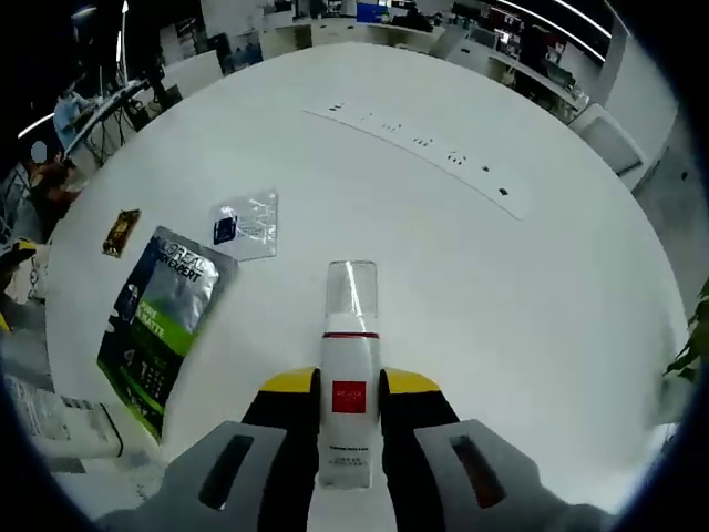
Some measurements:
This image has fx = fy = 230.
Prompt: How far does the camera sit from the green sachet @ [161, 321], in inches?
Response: Around 5.1 inches

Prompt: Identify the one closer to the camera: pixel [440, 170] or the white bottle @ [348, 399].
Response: The white bottle @ [348, 399]

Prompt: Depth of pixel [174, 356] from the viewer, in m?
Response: Around 0.121 metres

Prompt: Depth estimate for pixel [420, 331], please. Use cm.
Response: Around 13.6 centimetres

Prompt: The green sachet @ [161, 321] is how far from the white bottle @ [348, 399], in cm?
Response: Around 14.7 centimetres

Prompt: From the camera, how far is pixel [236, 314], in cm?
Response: Around 14.0 centimetres

